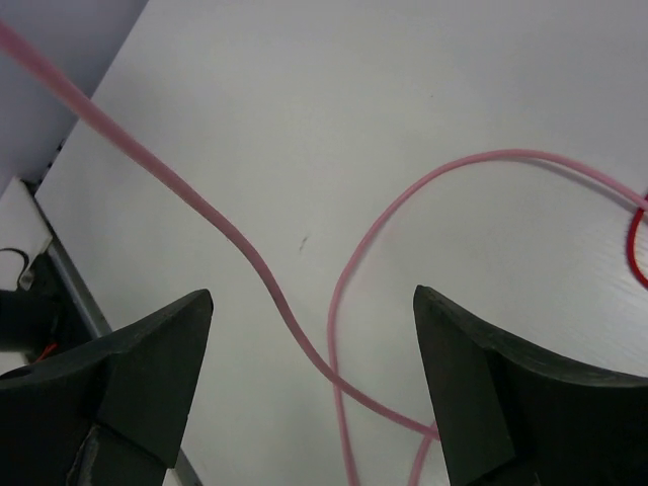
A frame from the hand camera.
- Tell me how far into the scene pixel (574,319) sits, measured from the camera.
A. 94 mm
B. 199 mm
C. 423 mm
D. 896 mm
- B
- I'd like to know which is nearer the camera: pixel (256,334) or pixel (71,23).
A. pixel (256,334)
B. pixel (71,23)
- A
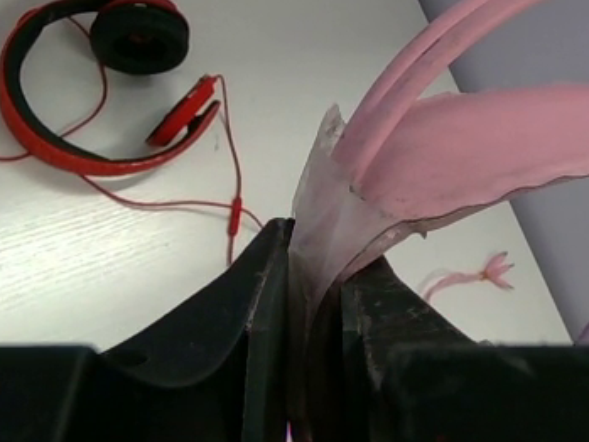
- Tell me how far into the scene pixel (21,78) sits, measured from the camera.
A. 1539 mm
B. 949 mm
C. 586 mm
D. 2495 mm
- C
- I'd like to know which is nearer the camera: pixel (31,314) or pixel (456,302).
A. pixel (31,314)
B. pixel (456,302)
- A
